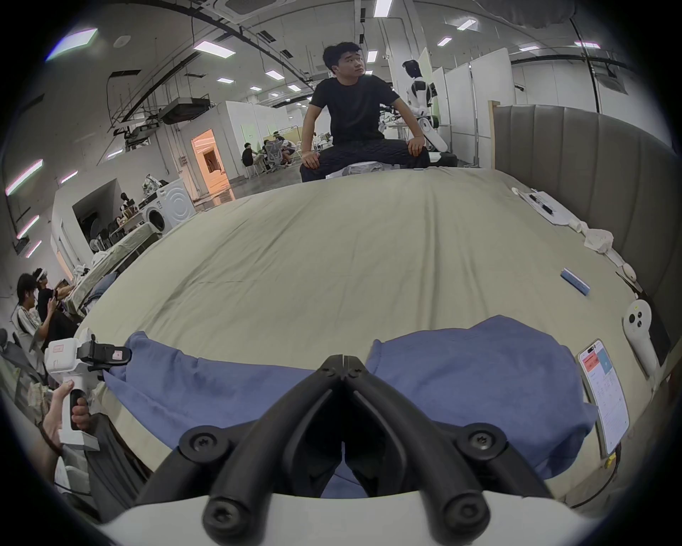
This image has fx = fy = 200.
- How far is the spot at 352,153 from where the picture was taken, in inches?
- 48.0 inches
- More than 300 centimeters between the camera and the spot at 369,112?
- no
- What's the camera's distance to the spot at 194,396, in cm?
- 17.2 centimeters
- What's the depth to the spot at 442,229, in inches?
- 14.5 inches
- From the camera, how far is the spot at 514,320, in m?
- 0.179 meters
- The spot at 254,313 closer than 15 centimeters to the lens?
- no
